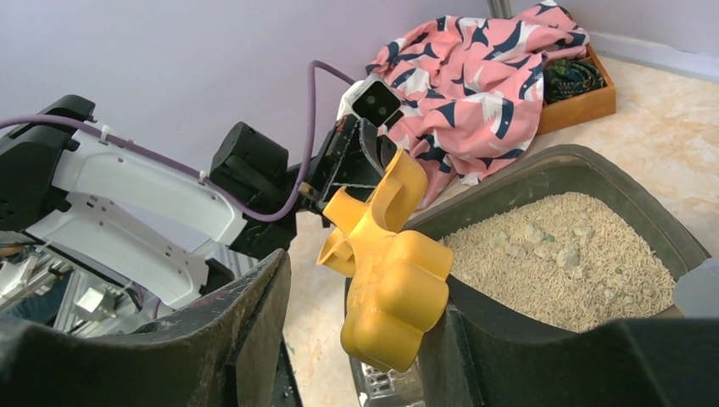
Input: Between the litter seen at (543, 245) and point (487, 57), which is at greater depth?
Output: Point (487, 57)
Input: camera to point (408, 20) distance pls
No need to be exact. Don't use digits.
Output: Seventy-five centimetres
Input: Is point (543, 305) out past 20 centimetres from the camera?
Output: Yes
Input: I need to know which of point (592, 338) and point (320, 71) is farther from the camera.
Output: Point (320, 71)
Input: Point (480, 241) — depth? No need to be exact. Don't use digits.
Output: Forty-eight centimetres
